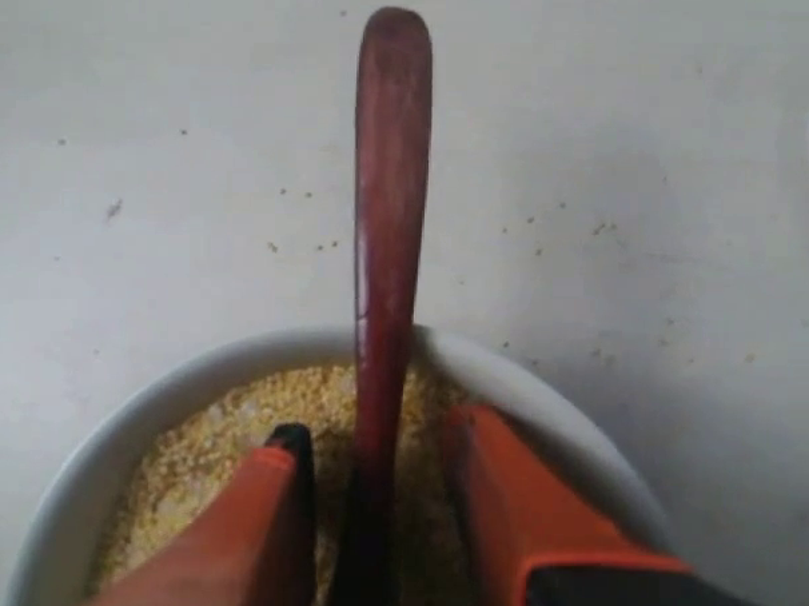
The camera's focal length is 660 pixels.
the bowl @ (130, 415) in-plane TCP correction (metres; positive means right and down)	(-0.05, -0.01)
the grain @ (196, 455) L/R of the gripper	left
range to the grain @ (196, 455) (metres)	0.13
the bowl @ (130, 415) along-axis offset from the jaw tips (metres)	0.01
